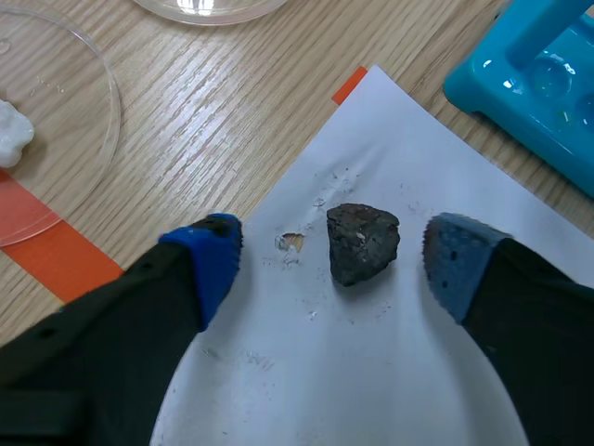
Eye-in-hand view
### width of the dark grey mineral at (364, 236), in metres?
About 0.022 metres.

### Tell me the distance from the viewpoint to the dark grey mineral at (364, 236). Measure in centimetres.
Approximately 11.3 centimetres.

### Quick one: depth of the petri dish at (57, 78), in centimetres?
Somewhere near 13.3 centimetres.

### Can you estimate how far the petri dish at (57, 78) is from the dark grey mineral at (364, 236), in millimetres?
roughly 125 millimetres

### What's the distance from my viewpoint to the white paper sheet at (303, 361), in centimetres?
About 12.1 centimetres from the camera.

